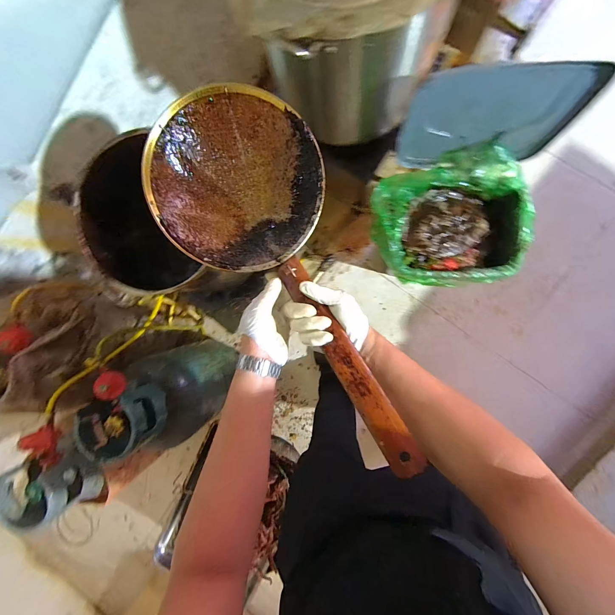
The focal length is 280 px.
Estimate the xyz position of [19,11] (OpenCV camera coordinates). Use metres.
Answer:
(-0.811, -0.834, 0.785)

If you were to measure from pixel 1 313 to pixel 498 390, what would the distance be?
1.886 metres

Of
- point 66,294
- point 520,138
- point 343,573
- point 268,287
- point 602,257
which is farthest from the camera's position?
point 602,257

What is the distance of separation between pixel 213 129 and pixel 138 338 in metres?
0.899

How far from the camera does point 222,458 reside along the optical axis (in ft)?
1.138

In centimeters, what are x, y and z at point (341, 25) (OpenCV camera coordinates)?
(5.6, -46.3, 45.7)

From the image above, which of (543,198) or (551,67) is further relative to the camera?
(543,198)

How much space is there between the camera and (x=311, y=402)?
4.230ft

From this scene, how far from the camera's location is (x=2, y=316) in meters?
0.935

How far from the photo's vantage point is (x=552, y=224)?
1.121 metres

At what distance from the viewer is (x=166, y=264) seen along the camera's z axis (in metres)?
0.842

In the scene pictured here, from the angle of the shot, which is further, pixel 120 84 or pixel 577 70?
pixel 120 84

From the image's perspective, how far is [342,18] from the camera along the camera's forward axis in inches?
17.65

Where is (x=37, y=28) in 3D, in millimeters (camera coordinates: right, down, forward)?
(-804, -831, 829)

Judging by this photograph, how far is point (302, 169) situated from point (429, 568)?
2.196 ft

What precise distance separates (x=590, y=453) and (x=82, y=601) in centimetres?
249.8

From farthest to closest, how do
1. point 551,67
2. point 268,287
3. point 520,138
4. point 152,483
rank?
point 152,483, point 520,138, point 551,67, point 268,287

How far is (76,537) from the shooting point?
1.416 m

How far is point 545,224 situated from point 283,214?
120.7cm

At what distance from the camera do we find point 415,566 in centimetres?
45.0

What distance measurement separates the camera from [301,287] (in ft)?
1.346

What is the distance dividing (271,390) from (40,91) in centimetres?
122.8

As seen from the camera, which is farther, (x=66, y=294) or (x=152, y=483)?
(x=152, y=483)
